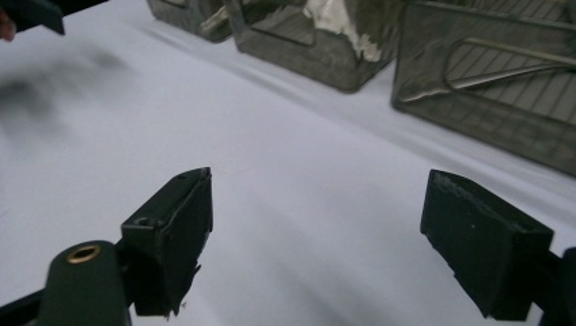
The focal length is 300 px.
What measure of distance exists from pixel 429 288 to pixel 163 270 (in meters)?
0.12

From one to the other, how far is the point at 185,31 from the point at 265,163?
259mm

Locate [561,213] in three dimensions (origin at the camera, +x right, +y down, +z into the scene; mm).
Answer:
(136, 25, 146)

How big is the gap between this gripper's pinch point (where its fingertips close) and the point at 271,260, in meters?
0.06

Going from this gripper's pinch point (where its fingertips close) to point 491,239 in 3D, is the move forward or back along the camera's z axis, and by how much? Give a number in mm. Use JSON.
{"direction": "back", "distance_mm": 44}

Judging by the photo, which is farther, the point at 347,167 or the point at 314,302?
the point at 347,167

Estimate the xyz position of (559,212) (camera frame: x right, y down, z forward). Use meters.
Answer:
(0.136, 0.025, 0.147)

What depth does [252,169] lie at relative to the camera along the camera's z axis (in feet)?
0.65

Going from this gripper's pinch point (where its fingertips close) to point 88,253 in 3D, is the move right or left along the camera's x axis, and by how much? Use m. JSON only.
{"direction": "left", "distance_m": 0.051}

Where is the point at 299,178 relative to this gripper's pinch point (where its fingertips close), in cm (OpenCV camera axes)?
(-0.1, 0.3, 7.4)

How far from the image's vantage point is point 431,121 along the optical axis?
0.20m

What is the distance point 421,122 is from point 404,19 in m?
0.07

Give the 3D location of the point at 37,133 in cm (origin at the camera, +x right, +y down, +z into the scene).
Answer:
(-22.5, -2.6, 26.3)

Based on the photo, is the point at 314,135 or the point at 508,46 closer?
the point at 508,46

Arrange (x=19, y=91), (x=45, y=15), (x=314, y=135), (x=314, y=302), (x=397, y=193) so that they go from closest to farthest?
(x=314, y=302), (x=397, y=193), (x=314, y=135), (x=45, y=15), (x=19, y=91)

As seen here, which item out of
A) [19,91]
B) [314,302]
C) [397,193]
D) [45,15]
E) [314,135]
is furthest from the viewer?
[19,91]

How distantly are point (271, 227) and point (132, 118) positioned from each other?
0.568ft

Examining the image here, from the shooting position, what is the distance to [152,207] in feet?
0.23

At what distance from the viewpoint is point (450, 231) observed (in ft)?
0.28

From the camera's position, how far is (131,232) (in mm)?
62

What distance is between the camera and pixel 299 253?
0.505 ft

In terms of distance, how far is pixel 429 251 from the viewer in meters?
0.14

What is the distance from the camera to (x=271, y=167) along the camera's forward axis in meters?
0.20

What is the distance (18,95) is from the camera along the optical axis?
31.5cm

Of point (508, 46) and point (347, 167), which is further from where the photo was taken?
point (347, 167)

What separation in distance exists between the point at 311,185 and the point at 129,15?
1.377 feet

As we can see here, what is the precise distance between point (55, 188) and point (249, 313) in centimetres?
17.8
